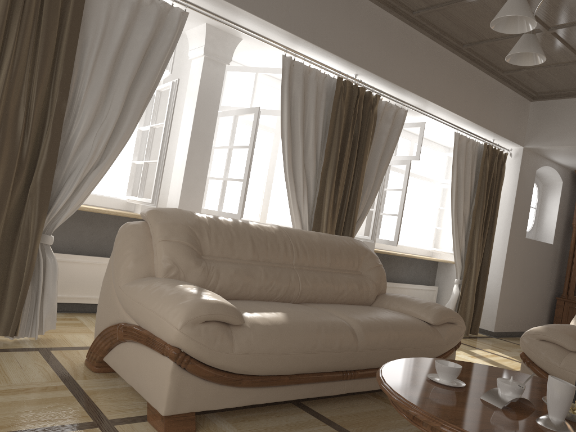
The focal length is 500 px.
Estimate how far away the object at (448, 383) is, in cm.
200.9
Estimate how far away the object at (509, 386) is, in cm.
185.0
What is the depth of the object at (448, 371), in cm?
201.4
